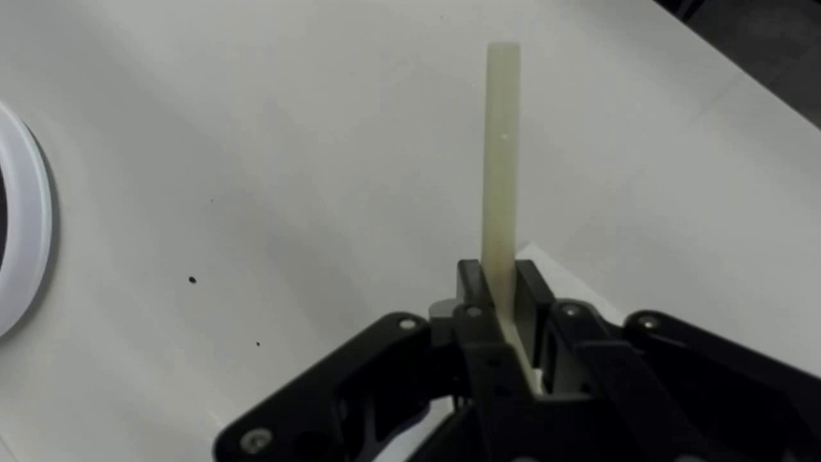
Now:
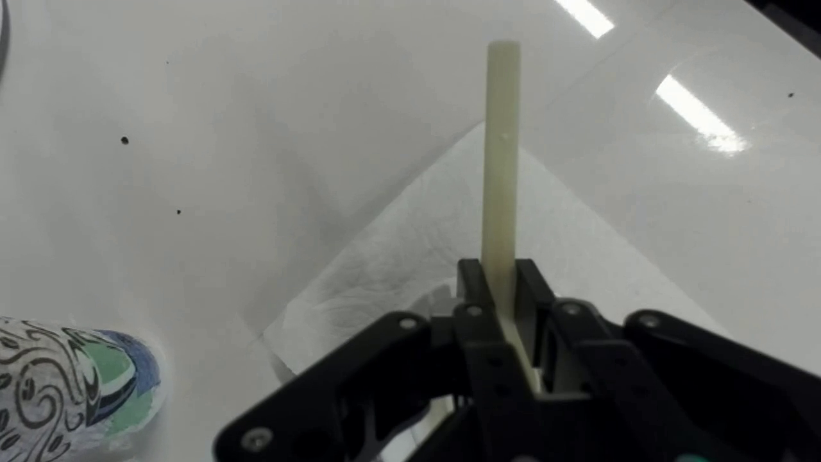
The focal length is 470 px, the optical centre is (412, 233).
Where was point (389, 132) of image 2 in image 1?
[438, 259]
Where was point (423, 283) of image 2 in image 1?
hidden
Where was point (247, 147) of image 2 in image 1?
[307, 280]
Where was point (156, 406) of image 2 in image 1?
out of view
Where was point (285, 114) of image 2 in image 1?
[335, 245]
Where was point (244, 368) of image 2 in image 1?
out of view
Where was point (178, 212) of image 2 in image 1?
[258, 343]
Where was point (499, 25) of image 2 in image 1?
[530, 142]
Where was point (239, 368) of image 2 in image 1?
out of view
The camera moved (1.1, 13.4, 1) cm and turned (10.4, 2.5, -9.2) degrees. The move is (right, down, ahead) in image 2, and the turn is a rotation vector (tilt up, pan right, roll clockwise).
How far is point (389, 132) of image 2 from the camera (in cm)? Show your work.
Same point in image 1: (438, 259)
Lens distortion: small
With the camera's turn undone = (438, 259) rotated by (-10.4, -2.5, 9.2) degrees = (406, 348)
Disparity in y = 348 − 132 = 216 px
Pixels from centre = 348 − 233 = 115 px
Depth = (focal length × move down − pixels from centre × move ahead) / disparity = (470 × 13.4 − 115 × 1) / 216 = (6298 − 115) / 216 = 6183 / 216 = 28.6 cm
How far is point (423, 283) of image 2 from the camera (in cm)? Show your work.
Same point in image 1: hidden, so can't triangulate
Depth ≈ 25.8 cm
